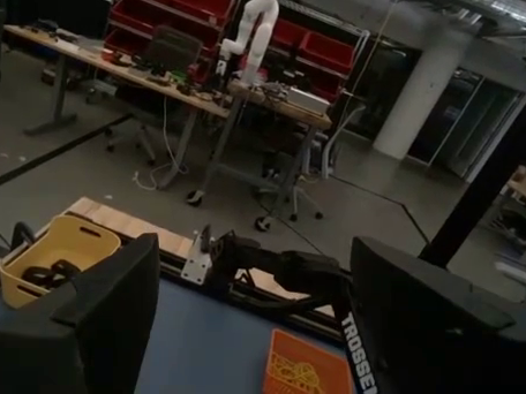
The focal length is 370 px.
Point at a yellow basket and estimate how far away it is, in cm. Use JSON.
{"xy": [79, 242], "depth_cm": 75.9}
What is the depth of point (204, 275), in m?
0.827
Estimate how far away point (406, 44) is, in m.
5.209
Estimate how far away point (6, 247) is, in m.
1.897
